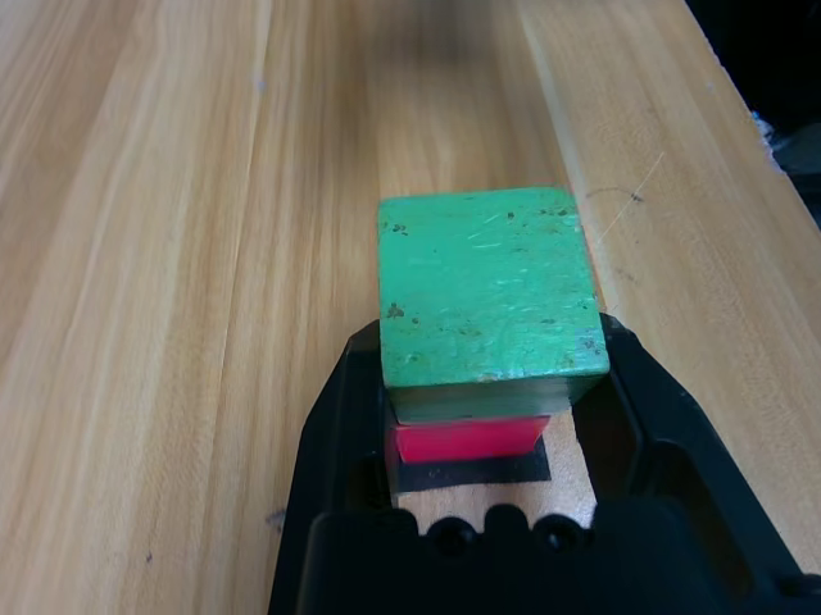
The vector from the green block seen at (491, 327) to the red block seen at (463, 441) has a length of 53 millimetres.
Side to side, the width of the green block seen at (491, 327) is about 39 millimetres.
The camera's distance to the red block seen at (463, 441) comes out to 131 millimetres.
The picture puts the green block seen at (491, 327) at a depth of 88 millimetres.
